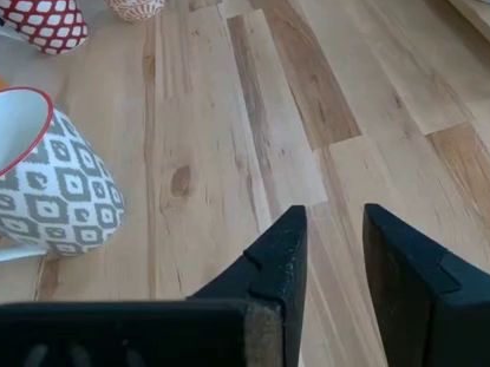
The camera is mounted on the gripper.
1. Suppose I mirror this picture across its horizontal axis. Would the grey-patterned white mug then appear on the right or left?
left
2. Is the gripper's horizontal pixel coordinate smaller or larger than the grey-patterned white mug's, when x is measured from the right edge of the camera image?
smaller
